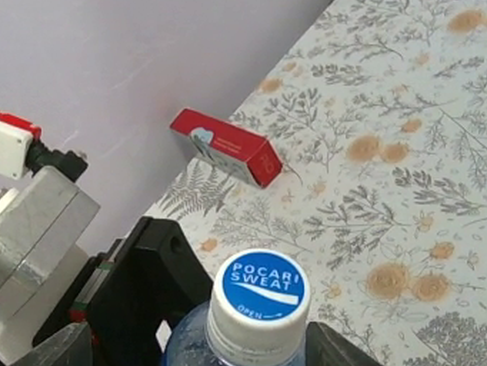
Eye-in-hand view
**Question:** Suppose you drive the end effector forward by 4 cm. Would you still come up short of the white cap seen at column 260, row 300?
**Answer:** No

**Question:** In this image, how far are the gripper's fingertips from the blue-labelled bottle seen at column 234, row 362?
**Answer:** Something like 3.2 cm.

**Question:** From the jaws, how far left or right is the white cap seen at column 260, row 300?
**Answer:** Roughly 1.8 cm to the right for the white cap seen at column 260, row 300.

